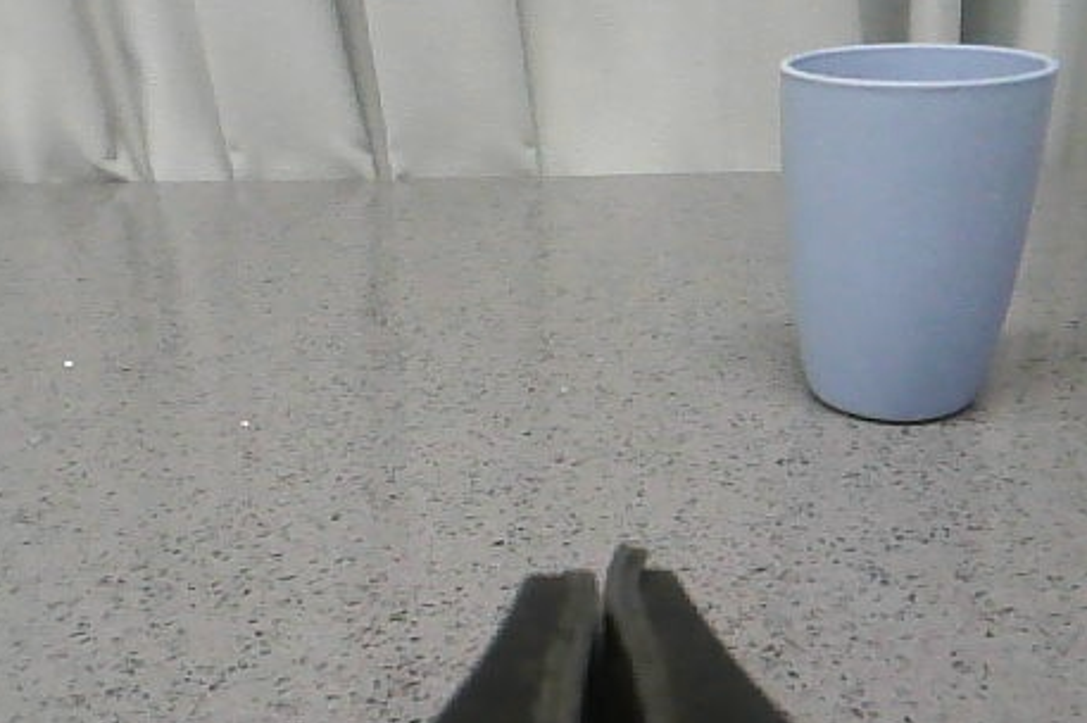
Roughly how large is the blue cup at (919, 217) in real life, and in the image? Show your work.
Real size ≈ 12.2 cm
Edge pixels: (919, 43), (919, 422)
Size in pixels = 422 − 43 = 379 px
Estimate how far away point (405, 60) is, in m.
0.653
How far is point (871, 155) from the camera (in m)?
0.320
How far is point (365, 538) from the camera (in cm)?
30.9
